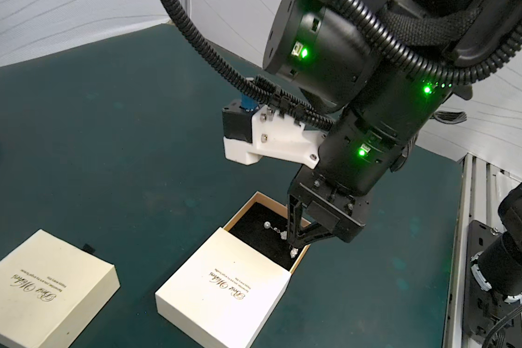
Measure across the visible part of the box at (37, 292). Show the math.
Physical size ≈ 8.5 cm
Endpoints: (0, 261), (82, 330)
Size in pixels = √((82 - 0)² + (330 - 261)²) = 107 px
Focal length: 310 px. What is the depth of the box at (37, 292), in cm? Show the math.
Distance from the camera = focal length · physical size / size in pixels = 310 · 8.5 / 107 = 24.6 cm
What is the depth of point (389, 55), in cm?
16.8
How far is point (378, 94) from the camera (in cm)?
20.1
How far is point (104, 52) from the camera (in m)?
0.557
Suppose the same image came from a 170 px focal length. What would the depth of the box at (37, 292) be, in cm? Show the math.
Distance from the camera = focal length · physical size / size in pixels = 170 · 8.5 / 107 = 13.5 cm
